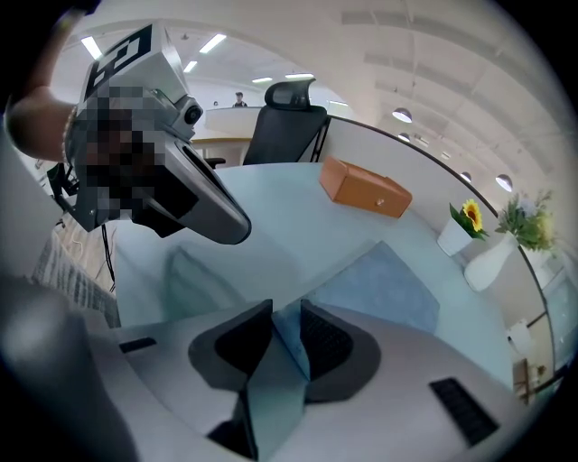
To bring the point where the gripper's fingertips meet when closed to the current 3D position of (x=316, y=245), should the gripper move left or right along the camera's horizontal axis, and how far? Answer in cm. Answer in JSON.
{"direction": "right", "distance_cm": 4.4}

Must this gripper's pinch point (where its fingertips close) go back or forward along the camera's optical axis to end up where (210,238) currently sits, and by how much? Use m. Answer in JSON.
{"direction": "back", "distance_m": 0.023}

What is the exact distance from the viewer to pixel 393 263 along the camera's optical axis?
16.8 centimetres

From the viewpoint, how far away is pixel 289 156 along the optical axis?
0.583 meters

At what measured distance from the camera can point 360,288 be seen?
0.128 meters

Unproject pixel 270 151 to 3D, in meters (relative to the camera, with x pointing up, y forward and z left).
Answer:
(0.442, 0.654, 0.096)

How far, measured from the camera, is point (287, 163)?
0.458 metres

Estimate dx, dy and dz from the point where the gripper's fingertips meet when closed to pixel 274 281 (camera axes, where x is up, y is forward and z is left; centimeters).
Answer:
(0.7, 2.2, 0.7)

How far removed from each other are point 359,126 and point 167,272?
2.543 ft

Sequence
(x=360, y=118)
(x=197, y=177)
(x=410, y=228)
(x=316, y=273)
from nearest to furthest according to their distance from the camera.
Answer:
(x=197, y=177)
(x=316, y=273)
(x=410, y=228)
(x=360, y=118)

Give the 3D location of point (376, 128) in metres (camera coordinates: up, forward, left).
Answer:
(0.470, 0.452, -0.387)

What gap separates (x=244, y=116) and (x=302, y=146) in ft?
2.549

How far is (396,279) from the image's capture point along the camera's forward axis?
0.147 metres

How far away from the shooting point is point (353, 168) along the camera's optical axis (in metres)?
0.346

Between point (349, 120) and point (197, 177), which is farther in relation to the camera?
point (349, 120)

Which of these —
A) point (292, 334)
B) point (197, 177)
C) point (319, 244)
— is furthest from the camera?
point (319, 244)

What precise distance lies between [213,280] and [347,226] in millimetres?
222

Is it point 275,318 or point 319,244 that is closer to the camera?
point 275,318

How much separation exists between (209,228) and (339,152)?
723 millimetres

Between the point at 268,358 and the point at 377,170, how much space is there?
707 mm

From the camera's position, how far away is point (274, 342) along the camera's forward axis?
0.091m

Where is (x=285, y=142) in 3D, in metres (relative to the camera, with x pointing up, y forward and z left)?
(0.446, 0.585, 0.014)

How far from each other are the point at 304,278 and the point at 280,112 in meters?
0.826

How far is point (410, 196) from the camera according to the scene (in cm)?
29.9

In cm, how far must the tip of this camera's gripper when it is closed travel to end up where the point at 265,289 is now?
2.0

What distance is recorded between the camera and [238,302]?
4.16 inches

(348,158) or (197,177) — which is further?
(348,158)
